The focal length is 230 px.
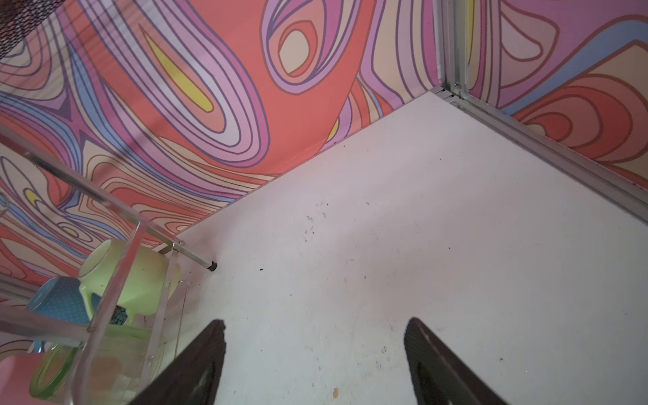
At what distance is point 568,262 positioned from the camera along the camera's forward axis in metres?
0.21

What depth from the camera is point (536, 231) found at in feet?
0.76

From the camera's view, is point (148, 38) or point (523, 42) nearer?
point (523, 42)

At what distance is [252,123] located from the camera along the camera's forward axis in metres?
0.47

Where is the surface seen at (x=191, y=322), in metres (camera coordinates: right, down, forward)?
(-0.198, 0.186, 0.374)

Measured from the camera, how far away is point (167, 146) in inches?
18.82

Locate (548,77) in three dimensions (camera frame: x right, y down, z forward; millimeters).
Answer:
(310, -151, 294)

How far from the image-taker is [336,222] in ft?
1.18

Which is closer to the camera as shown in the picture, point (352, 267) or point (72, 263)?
point (352, 267)

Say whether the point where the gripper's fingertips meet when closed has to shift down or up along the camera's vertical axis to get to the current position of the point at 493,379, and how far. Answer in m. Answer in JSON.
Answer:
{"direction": "down", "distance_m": 0.086}

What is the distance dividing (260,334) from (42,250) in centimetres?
69.7

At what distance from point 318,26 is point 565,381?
498 millimetres

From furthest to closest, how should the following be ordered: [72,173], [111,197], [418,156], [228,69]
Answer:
1. [228,69]
2. [418,156]
3. [111,197]
4. [72,173]

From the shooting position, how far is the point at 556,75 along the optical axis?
0.28m

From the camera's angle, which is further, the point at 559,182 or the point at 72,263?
the point at 72,263

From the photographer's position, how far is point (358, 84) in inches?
18.02

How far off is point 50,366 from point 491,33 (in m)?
0.68

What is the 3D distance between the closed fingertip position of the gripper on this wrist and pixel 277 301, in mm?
249

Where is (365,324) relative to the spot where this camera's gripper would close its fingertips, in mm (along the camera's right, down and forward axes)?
(62, 78, 159)

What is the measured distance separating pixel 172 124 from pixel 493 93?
0.60 m

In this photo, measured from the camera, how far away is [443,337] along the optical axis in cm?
21.5

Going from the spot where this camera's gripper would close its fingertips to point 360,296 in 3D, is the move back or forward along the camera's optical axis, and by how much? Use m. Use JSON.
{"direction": "forward", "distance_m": 0.179}

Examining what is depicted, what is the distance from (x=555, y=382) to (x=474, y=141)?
269 mm

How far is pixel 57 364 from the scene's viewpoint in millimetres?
226

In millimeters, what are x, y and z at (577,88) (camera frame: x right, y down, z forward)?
(315, -125, 267)

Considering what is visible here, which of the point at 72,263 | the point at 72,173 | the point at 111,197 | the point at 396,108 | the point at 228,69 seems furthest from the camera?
the point at 72,263

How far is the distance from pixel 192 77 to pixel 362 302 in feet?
1.47
